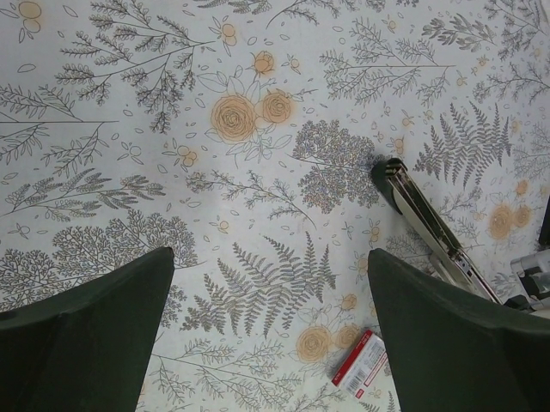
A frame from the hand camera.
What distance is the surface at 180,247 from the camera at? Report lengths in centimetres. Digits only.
28.4
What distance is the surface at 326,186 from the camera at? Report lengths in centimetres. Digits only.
32.7
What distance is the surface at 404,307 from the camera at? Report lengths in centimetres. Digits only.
10.6
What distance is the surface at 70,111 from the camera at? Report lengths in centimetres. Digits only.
24.3
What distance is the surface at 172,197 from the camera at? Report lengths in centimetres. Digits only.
27.6
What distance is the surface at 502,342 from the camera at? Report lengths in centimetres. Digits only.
6.1
